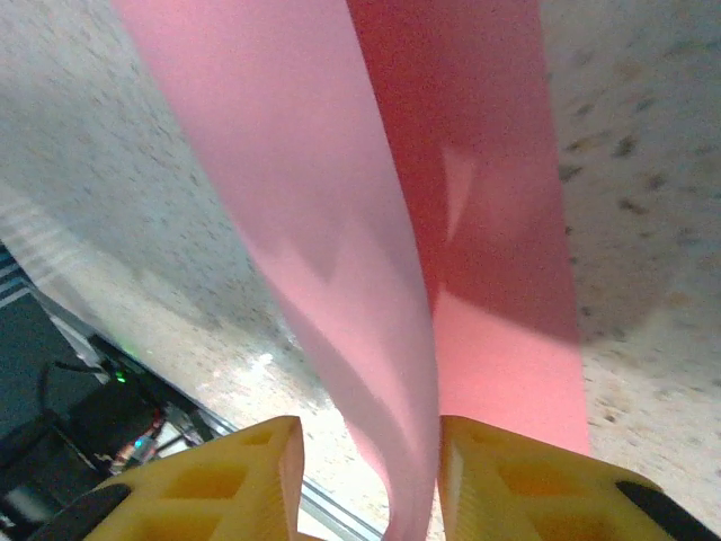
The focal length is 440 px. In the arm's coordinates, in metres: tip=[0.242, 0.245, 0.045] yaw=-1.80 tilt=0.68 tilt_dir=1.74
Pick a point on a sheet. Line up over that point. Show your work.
Sheet: at (338, 225)
Spot straight below the gripper: (450, 334)
Gap right in the picture ~ -0.036 m
Gap up in the picture ~ 0.020 m
Picture right, in the arm's axes = (cos(yaw), sin(yaw)) = (cos(-1.80), sin(-1.80)) = (-0.227, -0.974)
Picture up, in the arm's axes = (-sin(yaw), cos(yaw)) = (0.974, -0.227)
Move = gap right * picture right + gap up * picture up = -0.036 * (-0.227, -0.974) + 0.020 * (0.974, -0.227) = (0.028, 0.031) m
Goal = tip + move = (0.242, 0.245) + (0.028, 0.031) = (0.270, 0.276) m
Length of the move = sqrt(0.028**2 + 0.031**2) = 0.042 m
Already lined up (within 0.02 m)? 0.042 >= 0.02, so no
